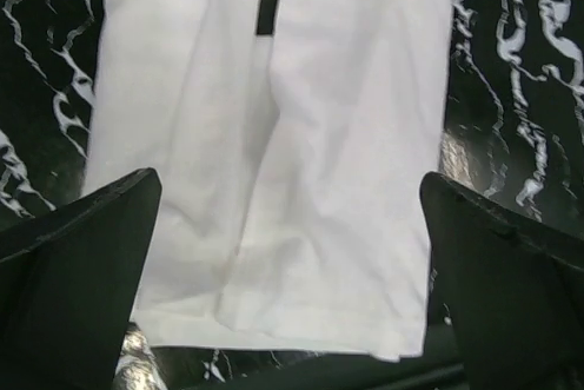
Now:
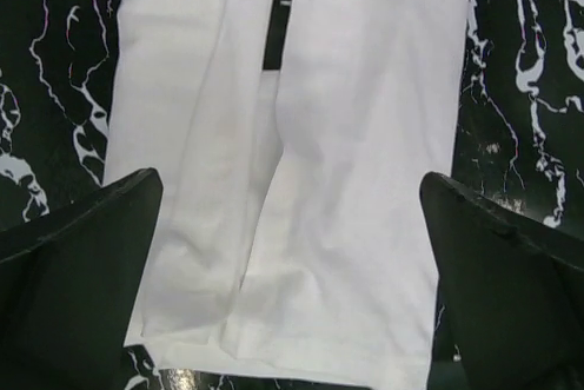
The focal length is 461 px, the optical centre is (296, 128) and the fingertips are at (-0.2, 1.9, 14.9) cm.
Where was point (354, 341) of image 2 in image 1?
[352, 307]
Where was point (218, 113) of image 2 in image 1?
[211, 79]
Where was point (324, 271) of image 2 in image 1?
[321, 238]
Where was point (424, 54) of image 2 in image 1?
[414, 22]
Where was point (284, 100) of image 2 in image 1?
[278, 66]
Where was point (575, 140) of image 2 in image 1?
[554, 108]
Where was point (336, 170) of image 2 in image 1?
[331, 136]
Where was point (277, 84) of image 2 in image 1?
[270, 50]
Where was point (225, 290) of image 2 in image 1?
[220, 260]
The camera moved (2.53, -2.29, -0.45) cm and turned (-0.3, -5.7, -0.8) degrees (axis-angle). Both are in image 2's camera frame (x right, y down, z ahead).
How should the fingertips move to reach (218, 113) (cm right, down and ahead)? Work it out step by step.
Same point in image 1: (211, 79)
Lens distortion: small
Without the rotation = (211, 79) rotated by (0.3, 5.7, 0.8) degrees = (258, 76)
Shift in x = 258 - 218 = 40 px
Pixels from centre = 258 - 296 = -38 px
Depth = (focal length * move right - pixels from centre * move ahead) / shift = (461 * 2.53 - (-38) * (-0.45)) / 40 = (1166.33 - 17.1) / 40 = 1149.23 / 40 = 28.7 cm
Right of the camera = (x - centre x) * depth / focal length = (218 - 296) * 28.7 / 461 = -4.9 cm
Down from the camera = (y - centre y) * depth / focal length = (113 - 128) * 28.7 / 461 = -0.9 cm
Offset = (right, down, depth) - fingertips = (-4.9, -0.9, 28.7) - (-0.2, 1.9, 14.9) = (-4.7, -2.8, 13.8) cm
Is that point where the fingertips would close? no
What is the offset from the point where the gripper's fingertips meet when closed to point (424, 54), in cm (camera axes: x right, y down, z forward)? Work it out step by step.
Same point in image 1: (414, 22)
Lens distortion: small
Without the rotation = (414, 22) rotated by (0.3, 5.7, 0.8) degrees = (466, 18)
Shift in x = 466 - 424 = 42 px
Pixels from centre = 466 - 296 = 170 px
Depth = (focal length * move right - pixels from centre * move ahead) / shift = (461 * 2.53 - 170 * (-0.45)) / 42 = (1166.33 - (-76.5)) / 42 = 1242.83 / 42 = 29.6 cm
Right of the camera = (x - centre x) * depth / focal length = (424 - 296) * 29.6 / 461 = 8.2 cm
Down from the camera = (y - centre y) * depth / focal length = (54 - 128) * 29.6 / 461 = -4.8 cm
Offset = (right, down, depth) - fingertips = (8.2, -4.8, 29.6) - (-0.2, 1.9, 14.9) = (8.4, -6.7, 14.7) cm
Is that point where the fingertips would close? no
